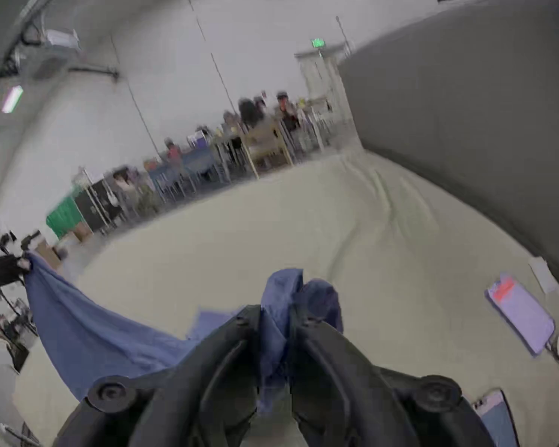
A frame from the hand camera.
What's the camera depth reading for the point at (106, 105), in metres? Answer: 4.39 m
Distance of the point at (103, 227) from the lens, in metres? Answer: 4.14 m
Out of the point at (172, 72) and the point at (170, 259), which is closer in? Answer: The point at (170, 259)
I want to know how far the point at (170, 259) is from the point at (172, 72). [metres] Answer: 6.10 m
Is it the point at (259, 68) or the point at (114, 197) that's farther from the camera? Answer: The point at (259, 68)
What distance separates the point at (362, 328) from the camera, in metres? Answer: 0.32 m
